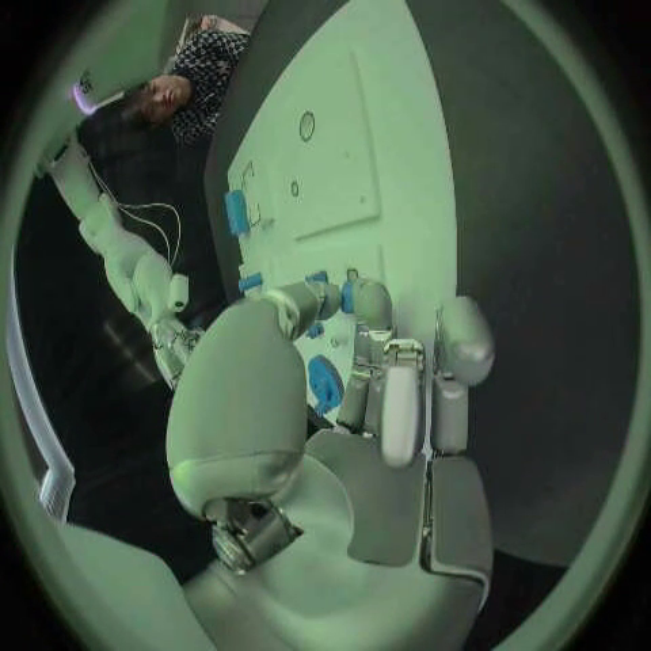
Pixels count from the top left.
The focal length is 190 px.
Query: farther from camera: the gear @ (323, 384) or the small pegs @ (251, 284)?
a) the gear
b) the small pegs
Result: b) the small pegs
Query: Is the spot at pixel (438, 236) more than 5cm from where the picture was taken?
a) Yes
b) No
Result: a) Yes
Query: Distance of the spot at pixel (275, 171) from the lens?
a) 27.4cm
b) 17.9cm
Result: b) 17.9cm
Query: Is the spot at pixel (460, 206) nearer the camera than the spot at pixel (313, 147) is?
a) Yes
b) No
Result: a) Yes
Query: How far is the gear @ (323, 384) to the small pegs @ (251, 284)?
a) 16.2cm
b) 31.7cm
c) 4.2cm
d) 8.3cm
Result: a) 16.2cm
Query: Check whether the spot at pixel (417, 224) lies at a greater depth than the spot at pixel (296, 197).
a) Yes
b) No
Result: b) No
